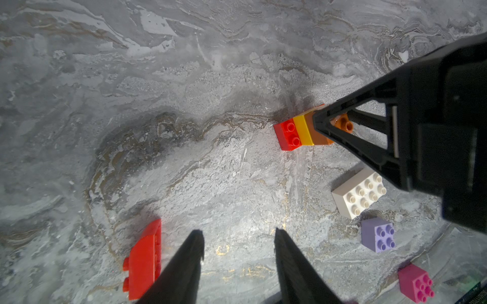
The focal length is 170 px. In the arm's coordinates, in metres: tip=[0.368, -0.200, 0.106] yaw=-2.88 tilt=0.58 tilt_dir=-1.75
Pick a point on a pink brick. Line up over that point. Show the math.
Pink brick: pixel (415, 281)
Going straight down, the gripper lands at: (216, 198)
Error right in the picture ≈ 0.274 m
Error up in the picture ≈ -0.123 m
Picture right, in the arm's axes = (cos(yaw), sin(yaw)) = (cos(-2.88), sin(-2.88)) = (-0.966, -0.259)
Picture up, in the arm's axes = (-sin(yaw), cos(yaw)) = (0.259, -0.966)
Move = error right × picture right + error up × picture up = 0.274 × (-0.966, -0.259) + (-0.123) × (0.259, -0.966) = (-0.297, 0.048) m
Goal = tip + move = (0.368, -0.200) + (-0.297, 0.048) = (0.071, -0.152) m
Distance to move = √((-0.297)² + 0.048²) = 0.301 m
Lined up before moving (within 0.02 m)? 0.301 ≥ 0.02, so no
